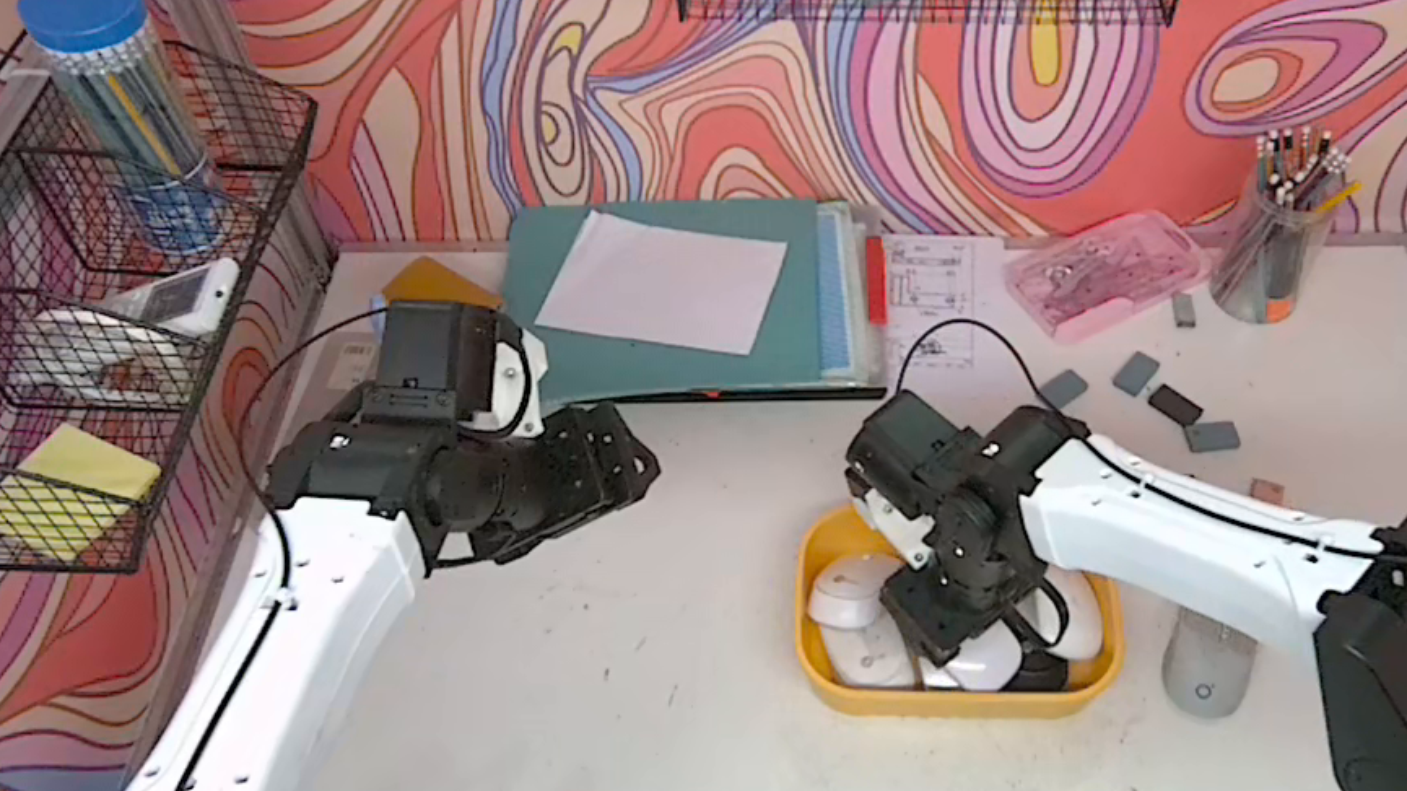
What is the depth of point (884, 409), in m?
0.751
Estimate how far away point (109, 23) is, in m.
0.712
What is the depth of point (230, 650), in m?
0.481
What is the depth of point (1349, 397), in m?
1.108
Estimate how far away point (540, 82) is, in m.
1.119
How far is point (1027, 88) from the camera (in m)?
1.134
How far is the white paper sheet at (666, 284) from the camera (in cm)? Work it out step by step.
Edge pixels: (559, 266), (773, 301)
Actual span: about 21.5 cm
Apparent span = sqrt((773 - 559)^2 + (301 - 266)^2) = 217 px
Focal length: about 1190 px
Depth = focal length * actual span / apparent span = 1190 * 21.5 / 217 = 117.9 cm
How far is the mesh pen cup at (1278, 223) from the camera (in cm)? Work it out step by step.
Edge pixels: (1247, 321), (1309, 125)
Actual span: about 19.4 cm
Apparent span = sqrt((1309 - 1247)^2 + (321 - 125)^2) = 206 px
Depth = focal length * actual span / apparent span = 1190 * 19.4 / 206 = 112.1 cm
